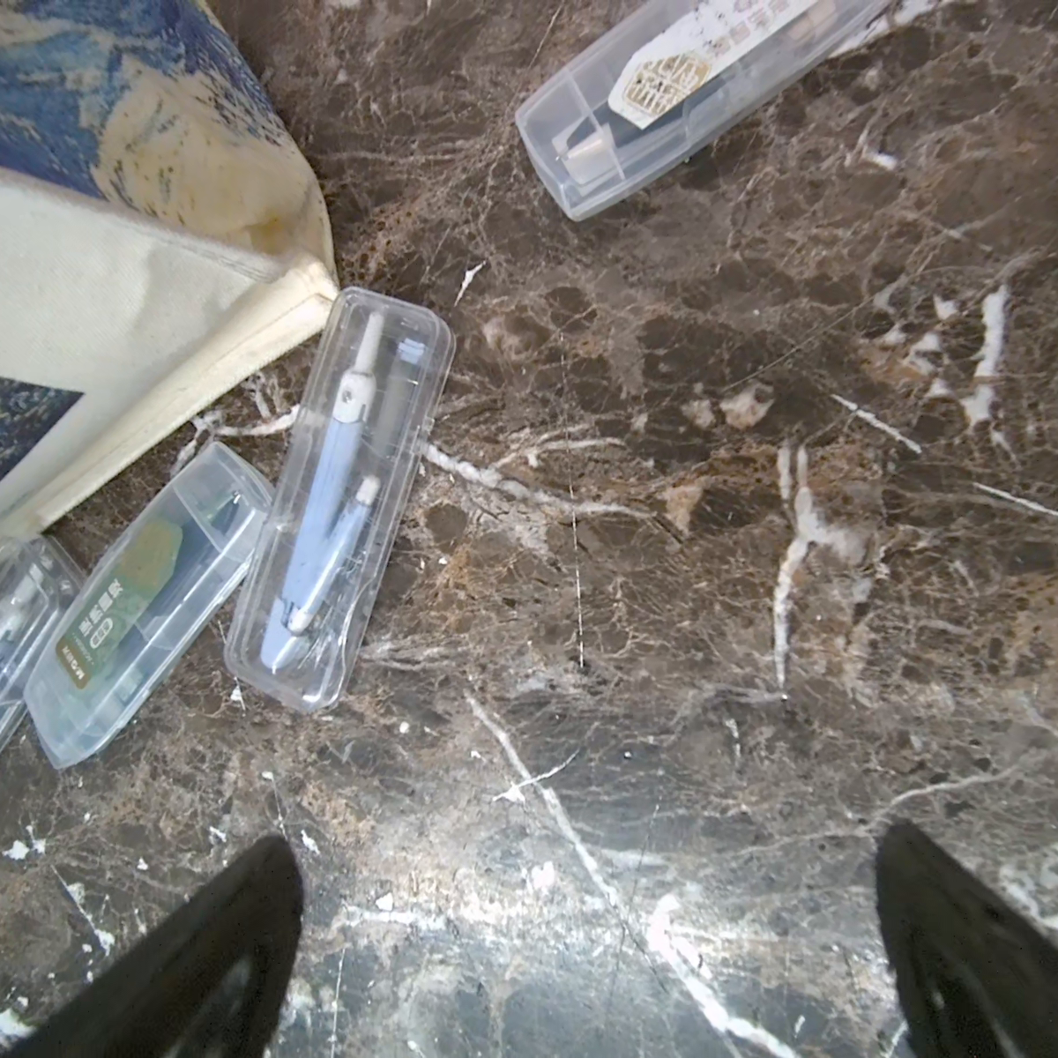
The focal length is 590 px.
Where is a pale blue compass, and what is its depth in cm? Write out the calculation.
Position in the image: (328, 496)
Edges: (275, 699), (401, 301)
Apparent span = √((401 − 275)² + (699 − 301)²) = 417 px
Actual span ≈ 13.9 cm
Depth = focal length × actual span / apparent span = 590 × 13.9 / 417 = 19.7 cm
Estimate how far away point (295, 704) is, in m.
0.212
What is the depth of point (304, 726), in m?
0.226
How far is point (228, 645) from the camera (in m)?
0.217
